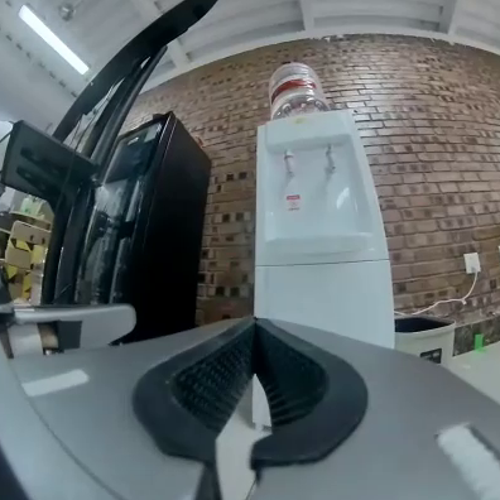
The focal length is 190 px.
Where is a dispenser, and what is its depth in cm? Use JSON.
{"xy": [318, 239], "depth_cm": 37.4}
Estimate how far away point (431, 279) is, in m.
0.61
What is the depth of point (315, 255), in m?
0.39
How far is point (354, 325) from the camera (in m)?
0.34
